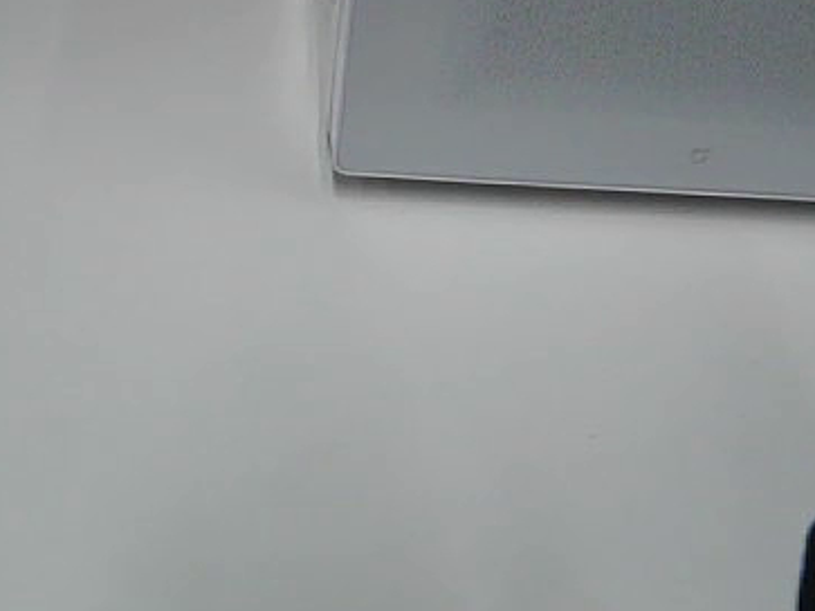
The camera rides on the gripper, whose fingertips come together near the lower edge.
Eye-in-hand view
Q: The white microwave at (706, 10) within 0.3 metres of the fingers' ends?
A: No.
